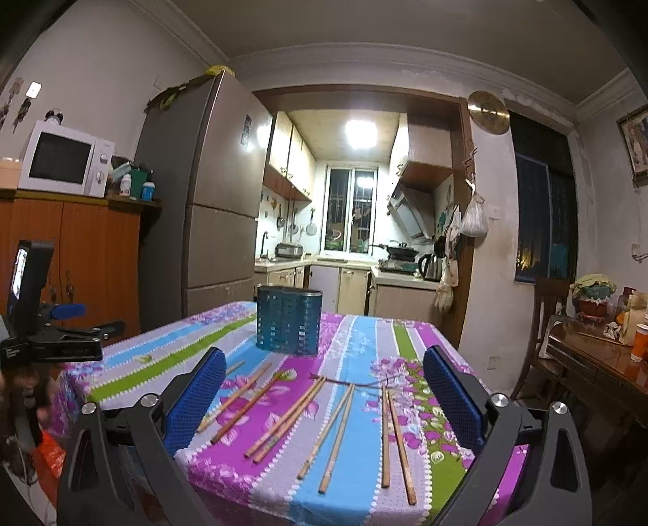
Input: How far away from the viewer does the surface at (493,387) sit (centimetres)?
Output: 136.0 centimetres.
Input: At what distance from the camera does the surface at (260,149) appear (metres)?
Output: 1.302 metres.
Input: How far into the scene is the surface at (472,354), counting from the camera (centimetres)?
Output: 137.3 centimetres.
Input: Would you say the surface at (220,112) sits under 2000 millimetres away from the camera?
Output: Yes.
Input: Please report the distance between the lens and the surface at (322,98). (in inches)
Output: 59.1 inches.
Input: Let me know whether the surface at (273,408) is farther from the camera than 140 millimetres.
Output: Yes.
